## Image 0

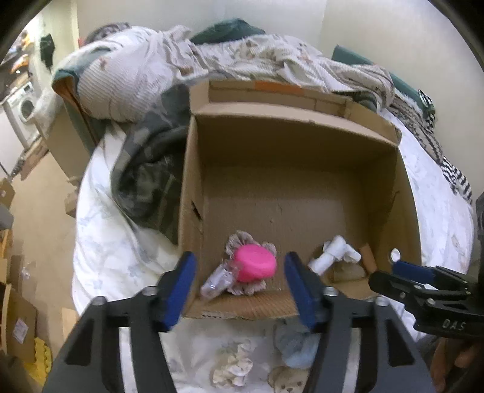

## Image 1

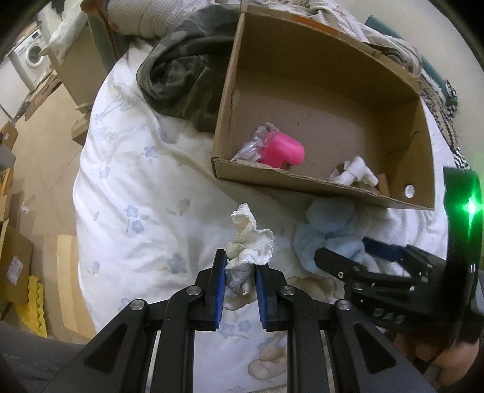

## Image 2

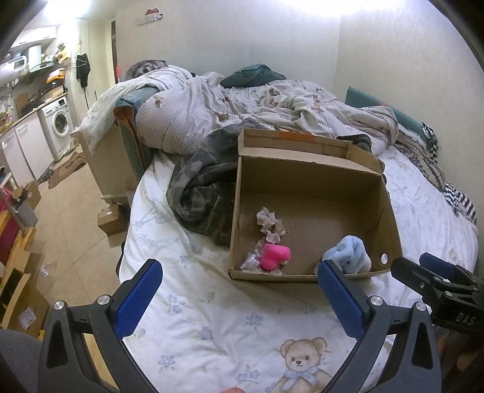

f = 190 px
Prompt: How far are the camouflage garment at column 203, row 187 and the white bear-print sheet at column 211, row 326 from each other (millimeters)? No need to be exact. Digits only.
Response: 253

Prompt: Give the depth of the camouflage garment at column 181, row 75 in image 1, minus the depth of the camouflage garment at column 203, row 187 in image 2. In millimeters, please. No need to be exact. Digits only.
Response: -172

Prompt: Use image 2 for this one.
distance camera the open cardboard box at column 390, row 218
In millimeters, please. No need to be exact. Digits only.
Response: 258

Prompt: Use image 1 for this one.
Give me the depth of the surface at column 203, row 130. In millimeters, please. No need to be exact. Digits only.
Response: 223

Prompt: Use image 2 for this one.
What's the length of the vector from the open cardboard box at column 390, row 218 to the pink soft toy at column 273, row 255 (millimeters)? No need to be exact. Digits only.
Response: 229

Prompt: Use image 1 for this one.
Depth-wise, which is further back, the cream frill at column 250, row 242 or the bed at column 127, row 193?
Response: bed

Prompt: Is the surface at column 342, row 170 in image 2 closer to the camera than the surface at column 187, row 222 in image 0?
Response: no

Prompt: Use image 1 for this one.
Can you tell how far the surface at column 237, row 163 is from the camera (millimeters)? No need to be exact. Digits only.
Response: 120

